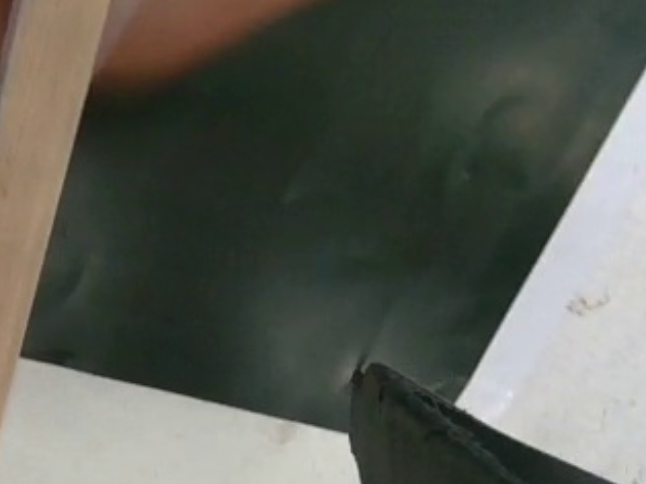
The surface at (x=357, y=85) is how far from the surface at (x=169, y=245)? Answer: about 6.2 centimeters
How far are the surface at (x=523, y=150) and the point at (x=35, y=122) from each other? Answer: about 13.3 centimeters
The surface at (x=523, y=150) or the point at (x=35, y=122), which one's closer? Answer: the point at (x=35, y=122)
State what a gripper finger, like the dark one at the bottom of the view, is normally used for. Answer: It is used to grasp and hold objects.
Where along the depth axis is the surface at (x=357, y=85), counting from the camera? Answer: about 23.1 centimeters
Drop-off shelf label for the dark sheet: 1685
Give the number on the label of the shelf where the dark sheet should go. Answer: 1685
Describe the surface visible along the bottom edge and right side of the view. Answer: A white, slightly stained surface
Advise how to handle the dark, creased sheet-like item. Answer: Grip it gently to avoid tearing it
